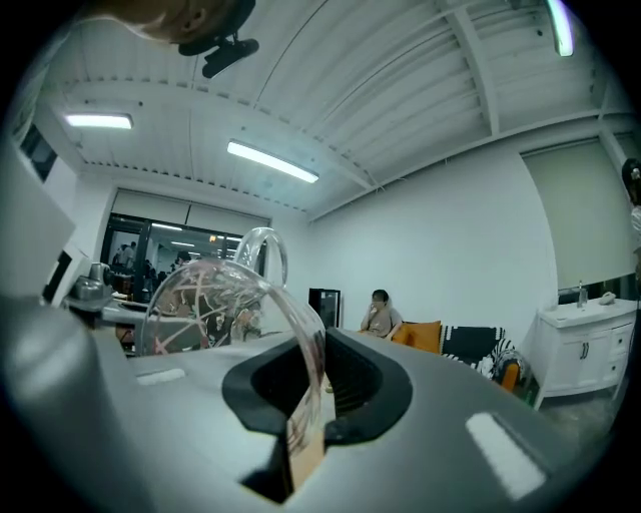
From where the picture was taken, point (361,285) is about 2.308 m away.
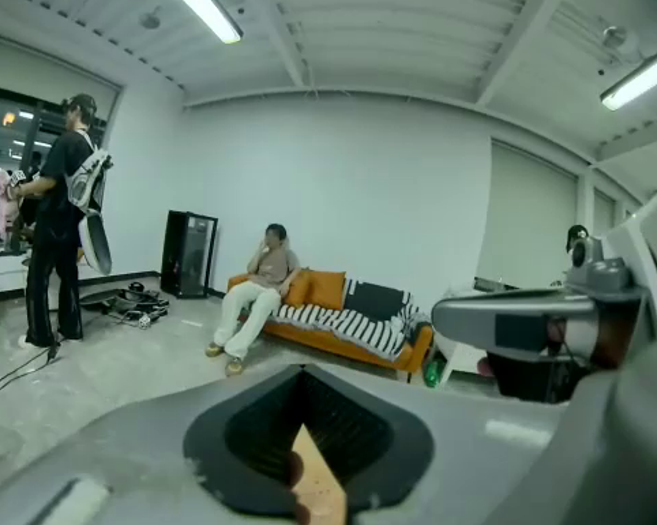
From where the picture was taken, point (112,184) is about 1.523 m away.
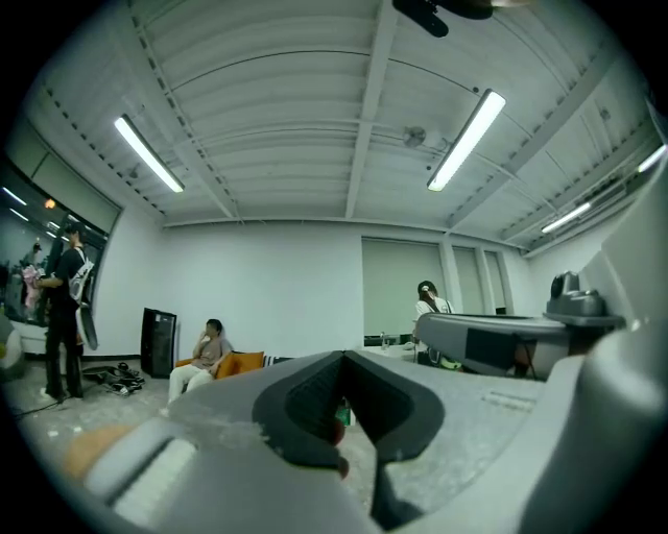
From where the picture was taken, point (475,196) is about 1.668 m away.
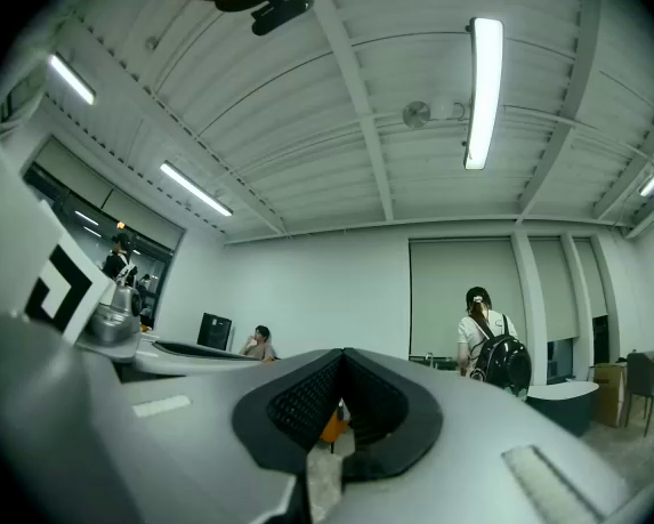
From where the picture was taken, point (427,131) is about 1.116 m away.
